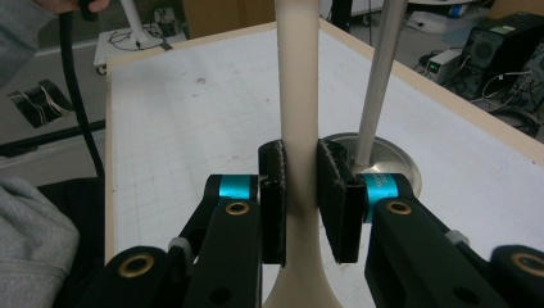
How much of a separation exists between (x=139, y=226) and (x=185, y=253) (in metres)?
0.29

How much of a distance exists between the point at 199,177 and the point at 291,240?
0.891 feet

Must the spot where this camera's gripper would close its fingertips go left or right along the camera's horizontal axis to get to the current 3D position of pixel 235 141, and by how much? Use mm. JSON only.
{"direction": "left", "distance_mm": 63}

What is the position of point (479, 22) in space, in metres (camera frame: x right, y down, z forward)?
(1.644, -1.040, 2.196)

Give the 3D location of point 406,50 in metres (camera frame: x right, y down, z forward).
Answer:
(0.940, -0.721, 1.945)

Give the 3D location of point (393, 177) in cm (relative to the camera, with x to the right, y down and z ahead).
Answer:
(3.5, 0.7, 8.0)

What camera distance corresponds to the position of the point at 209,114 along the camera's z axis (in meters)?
0.47

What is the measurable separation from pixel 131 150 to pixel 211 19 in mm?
1768

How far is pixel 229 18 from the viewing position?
75.65 inches

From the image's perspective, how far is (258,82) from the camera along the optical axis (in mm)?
532

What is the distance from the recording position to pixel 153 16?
221.5 cm

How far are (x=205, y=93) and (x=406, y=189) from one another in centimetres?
48.2

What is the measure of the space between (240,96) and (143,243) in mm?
292

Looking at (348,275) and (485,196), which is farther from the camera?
(485,196)

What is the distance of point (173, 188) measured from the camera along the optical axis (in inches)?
13.98

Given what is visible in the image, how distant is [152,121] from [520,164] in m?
0.53

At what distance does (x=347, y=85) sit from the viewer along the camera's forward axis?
1.663 feet

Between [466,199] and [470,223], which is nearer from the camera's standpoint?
[470,223]

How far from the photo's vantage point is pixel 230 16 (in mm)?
1911

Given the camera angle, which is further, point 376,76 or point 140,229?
point 140,229

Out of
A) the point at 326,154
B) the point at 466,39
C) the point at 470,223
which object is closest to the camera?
the point at 326,154

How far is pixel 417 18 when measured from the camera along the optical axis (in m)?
2.24

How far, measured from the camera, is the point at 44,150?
1377 mm

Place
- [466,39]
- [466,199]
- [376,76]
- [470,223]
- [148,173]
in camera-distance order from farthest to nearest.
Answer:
[466,39] > [148,173] > [466,199] > [470,223] > [376,76]

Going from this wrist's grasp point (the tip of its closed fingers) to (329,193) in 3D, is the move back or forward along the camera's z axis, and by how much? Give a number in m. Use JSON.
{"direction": "back", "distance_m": 0.025}

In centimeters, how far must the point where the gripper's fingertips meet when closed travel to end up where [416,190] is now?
26.7

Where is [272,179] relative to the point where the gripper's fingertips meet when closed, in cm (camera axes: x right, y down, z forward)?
(-0.9, 0.1, -3.2)
